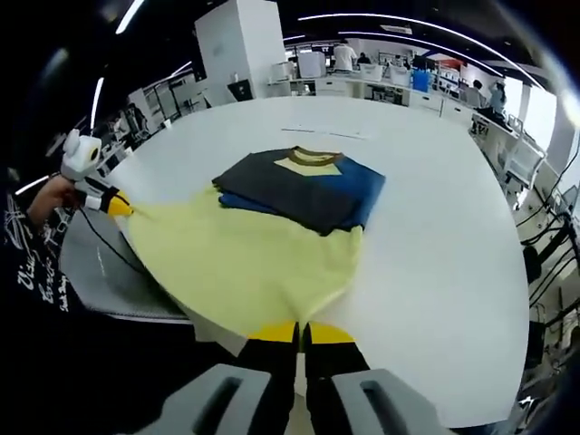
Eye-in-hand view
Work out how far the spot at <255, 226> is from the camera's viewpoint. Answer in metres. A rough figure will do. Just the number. 0.29
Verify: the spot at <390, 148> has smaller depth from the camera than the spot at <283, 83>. yes
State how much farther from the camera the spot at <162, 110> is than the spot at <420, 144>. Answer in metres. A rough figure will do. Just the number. 3.64
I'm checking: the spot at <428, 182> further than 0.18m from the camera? yes
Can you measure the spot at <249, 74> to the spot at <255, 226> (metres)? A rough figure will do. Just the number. 2.88
